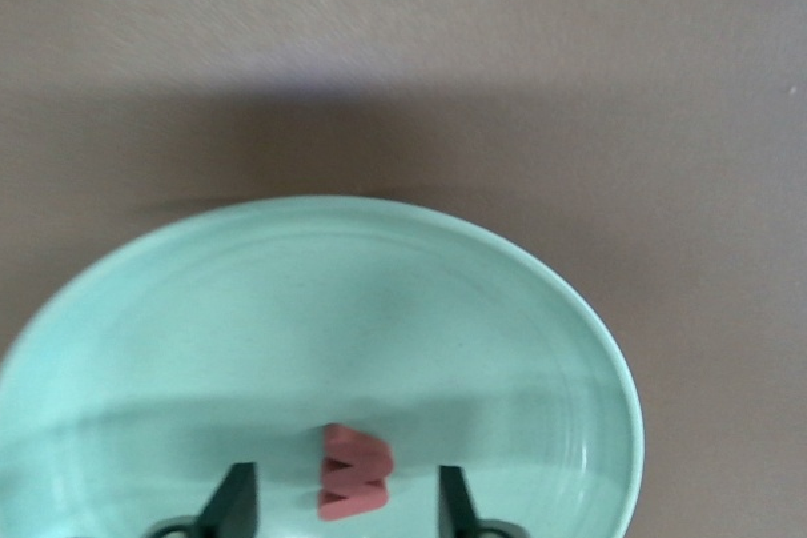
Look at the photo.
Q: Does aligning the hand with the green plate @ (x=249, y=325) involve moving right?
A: No
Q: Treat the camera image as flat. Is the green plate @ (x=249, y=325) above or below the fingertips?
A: Above
